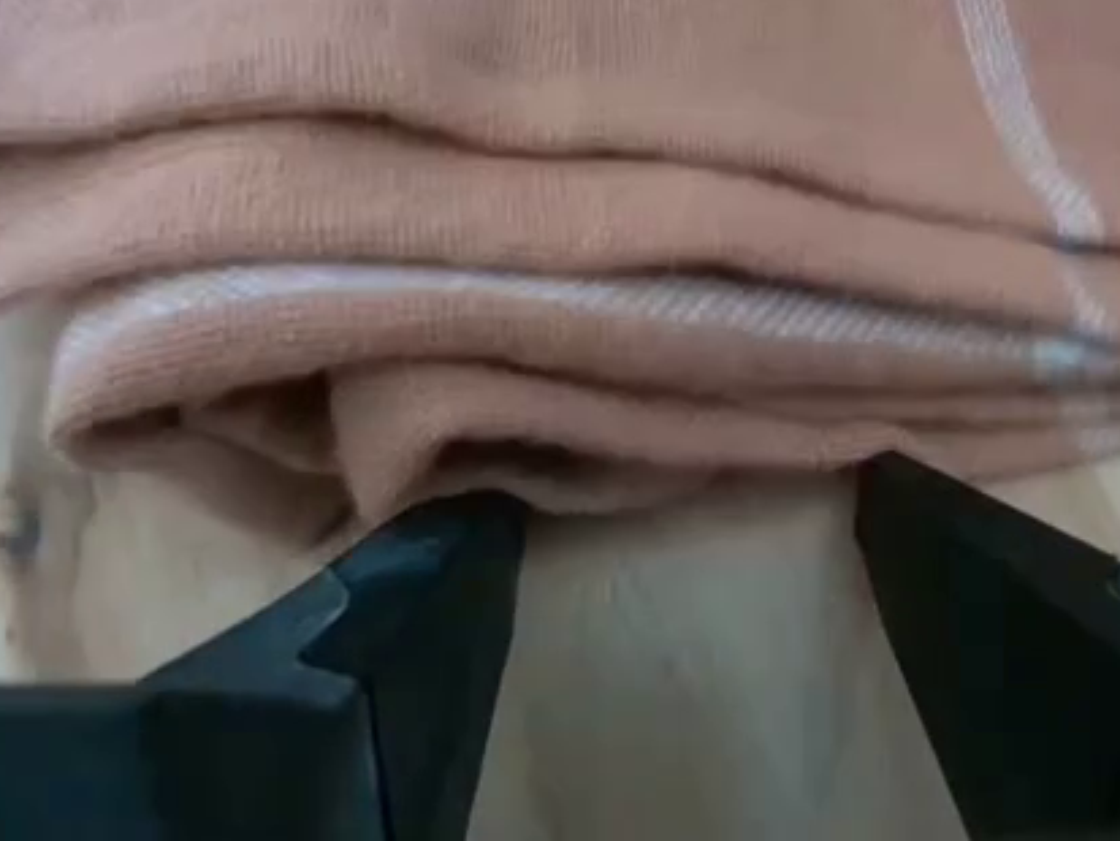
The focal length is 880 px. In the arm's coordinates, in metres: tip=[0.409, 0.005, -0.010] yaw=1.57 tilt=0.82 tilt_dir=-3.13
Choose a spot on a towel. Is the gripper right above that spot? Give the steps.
Towel: at (641, 191)
Going straight down, the gripper lands at: (701, 502)
Gap right in the image ~ -0.007 m
Gap up in the image ~ 0.024 m
Image right, in the arm's axes = (cos(yaw), sin(yaw)) = (cos(1.57), sin(1.57)) = (0.001, 1.000)
Image up, in the arm's axes = (-sin(yaw), cos(yaw)) = (-1.000, 0.001)
Move = gap right * image right + gap up * image up = -0.007 * (0.001, 1.000) + 0.024 * (-1.000, 0.001) = (-0.024, -0.007) m
Target = tip + move = (0.409, 0.005) + (-0.024, -0.007) = (0.385, -0.002) m
Distance to move = sqrt((-0.024)**2 + (-0.007)**2) = 0.025 m
Lined up (within 0.02 m)? 0.025 >= 0.02, so no
